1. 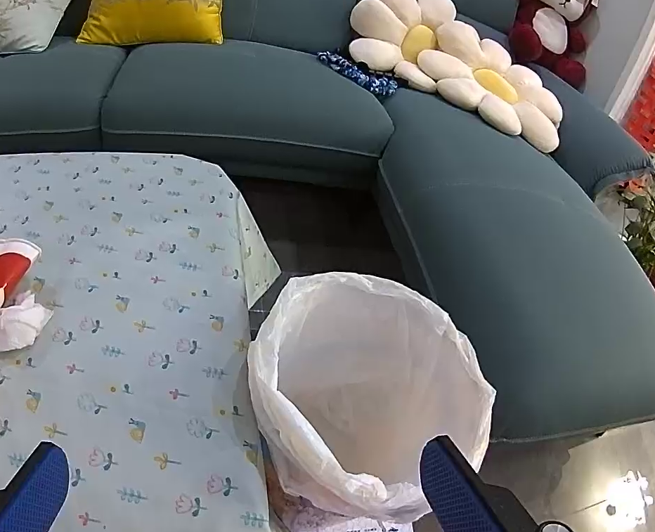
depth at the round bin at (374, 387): 56 centimetres.
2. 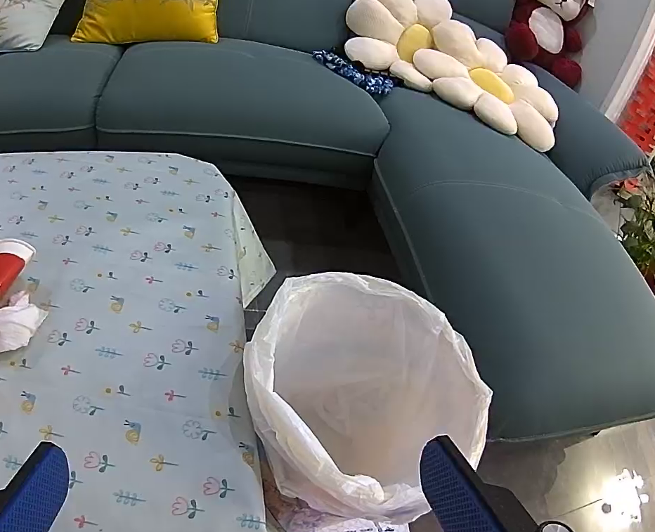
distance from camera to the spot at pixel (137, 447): 30 centimetres.
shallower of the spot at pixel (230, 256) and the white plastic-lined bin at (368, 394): The spot at pixel (230, 256).
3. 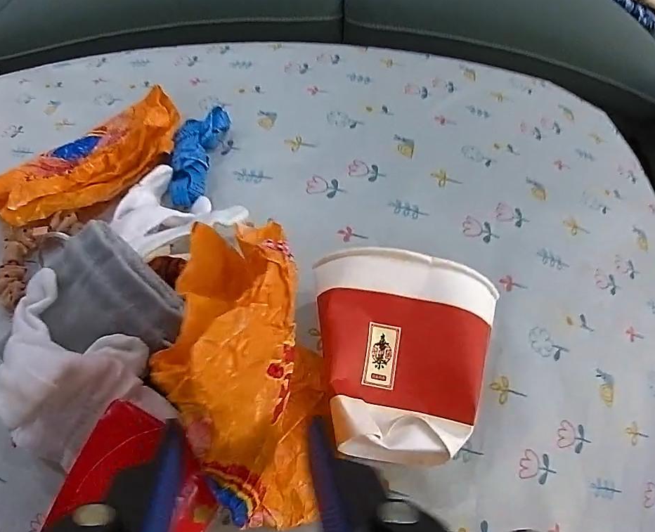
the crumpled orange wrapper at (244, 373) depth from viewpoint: 10 centimetres.
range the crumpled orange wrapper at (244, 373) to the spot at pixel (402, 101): 28 centimetres.
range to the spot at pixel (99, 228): 17 centimetres.
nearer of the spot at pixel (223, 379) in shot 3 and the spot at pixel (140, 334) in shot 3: The spot at pixel (223, 379) in shot 3.
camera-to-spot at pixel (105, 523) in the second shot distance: 25 centimetres.
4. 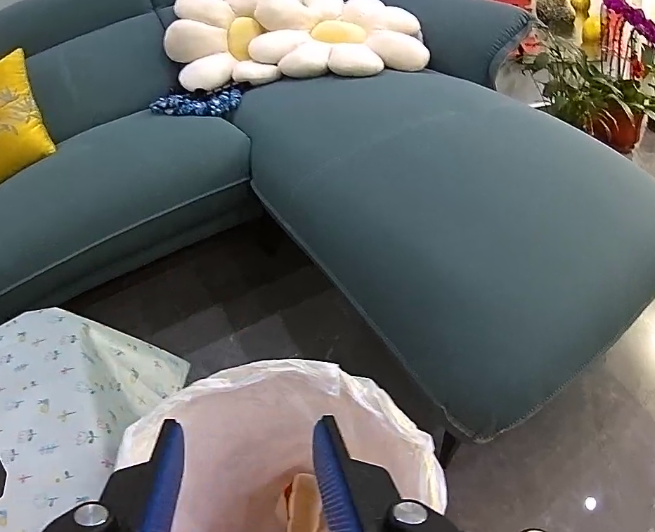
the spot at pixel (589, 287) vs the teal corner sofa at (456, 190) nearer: The spot at pixel (589, 287).
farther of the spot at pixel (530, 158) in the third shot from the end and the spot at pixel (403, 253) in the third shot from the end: The spot at pixel (530, 158) in the third shot from the end.
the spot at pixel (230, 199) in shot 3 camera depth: 26 centimetres.
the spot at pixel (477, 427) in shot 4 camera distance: 48 centimetres.
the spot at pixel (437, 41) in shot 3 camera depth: 66 centimetres.
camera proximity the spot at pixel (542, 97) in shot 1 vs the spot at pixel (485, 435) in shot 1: The spot at pixel (485, 435) in shot 1.
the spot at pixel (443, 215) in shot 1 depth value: 83 centimetres.
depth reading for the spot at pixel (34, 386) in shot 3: 12 centimetres.
